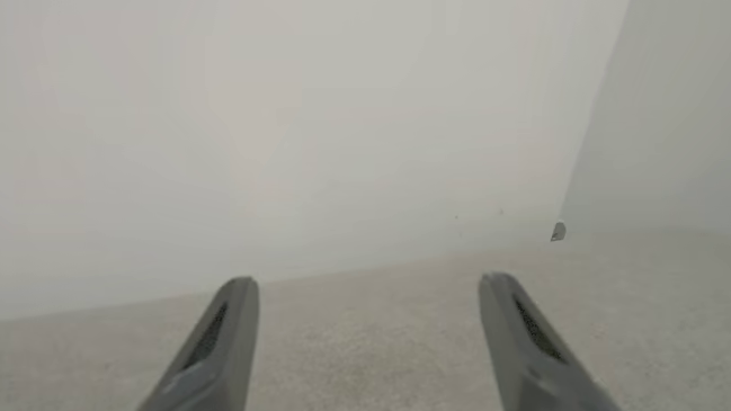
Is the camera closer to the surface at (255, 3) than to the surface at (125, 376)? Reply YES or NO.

NO.

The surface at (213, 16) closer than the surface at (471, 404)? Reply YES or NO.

NO.

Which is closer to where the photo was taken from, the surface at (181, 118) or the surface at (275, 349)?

The surface at (275, 349).

